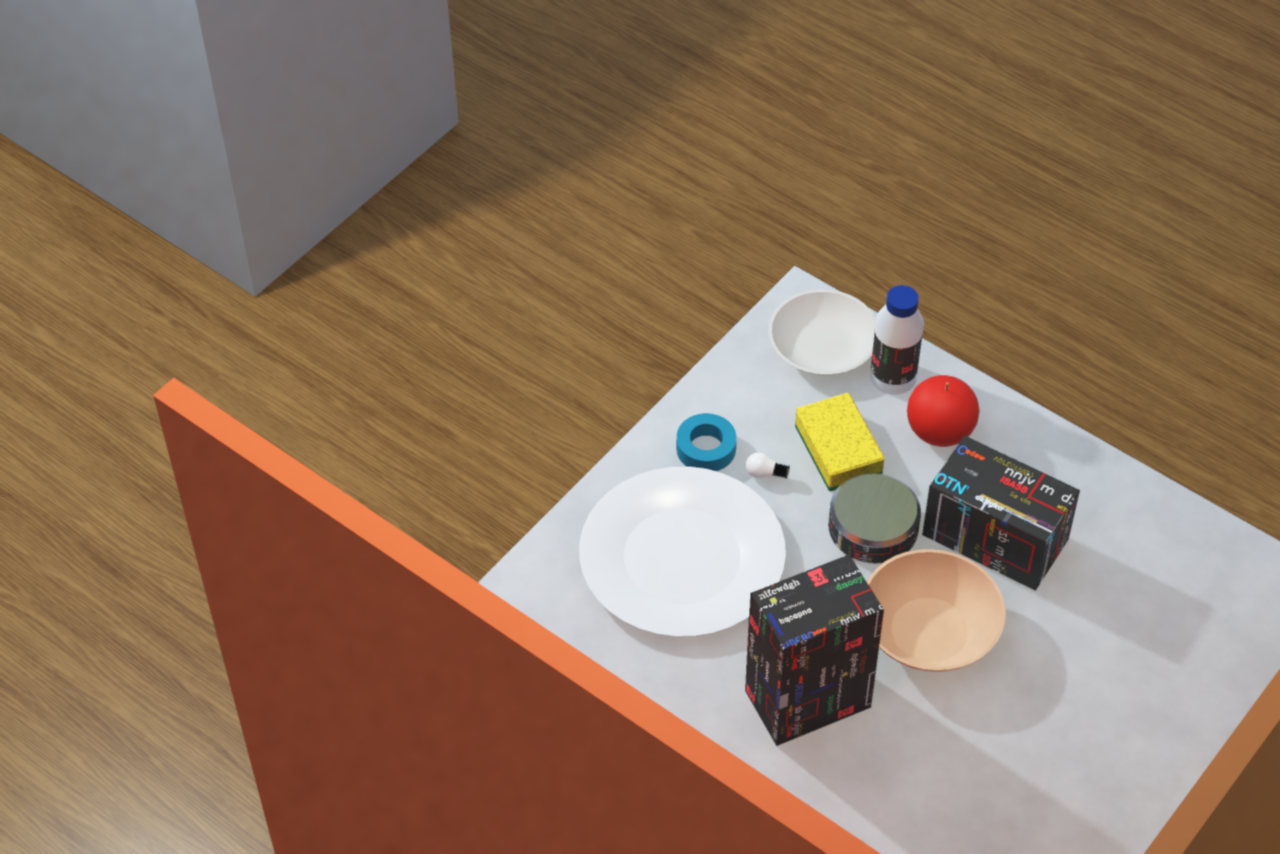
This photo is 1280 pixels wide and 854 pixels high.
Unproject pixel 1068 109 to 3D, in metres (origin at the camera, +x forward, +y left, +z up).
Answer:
(3.858, -0.687, 0.509)

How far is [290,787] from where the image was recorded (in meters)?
2.04

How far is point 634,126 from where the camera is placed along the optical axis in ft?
12.60

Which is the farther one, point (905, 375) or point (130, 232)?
point (130, 232)

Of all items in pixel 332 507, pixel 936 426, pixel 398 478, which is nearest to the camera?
pixel 332 507

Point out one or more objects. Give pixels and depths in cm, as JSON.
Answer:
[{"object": "plate", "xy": [681, 550], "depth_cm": 224.7}, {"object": "bulb", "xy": [765, 467], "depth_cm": 228.7}]

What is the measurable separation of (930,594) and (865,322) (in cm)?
32.4

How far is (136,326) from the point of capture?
359.0 cm

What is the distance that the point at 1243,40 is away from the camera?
12.973 ft

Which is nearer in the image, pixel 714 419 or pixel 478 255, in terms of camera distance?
pixel 714 419

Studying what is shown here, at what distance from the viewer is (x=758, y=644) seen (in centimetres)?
206.3

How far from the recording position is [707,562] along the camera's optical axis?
2.24 meters

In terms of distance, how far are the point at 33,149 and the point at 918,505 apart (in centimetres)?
203.7

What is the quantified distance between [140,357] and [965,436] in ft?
5.52

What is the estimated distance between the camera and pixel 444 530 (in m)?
3.36

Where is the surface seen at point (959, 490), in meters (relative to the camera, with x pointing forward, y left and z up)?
(2.194, -0.291, -0.058)

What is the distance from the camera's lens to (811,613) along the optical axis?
201.8 cm

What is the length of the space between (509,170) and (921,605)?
5.699 ft
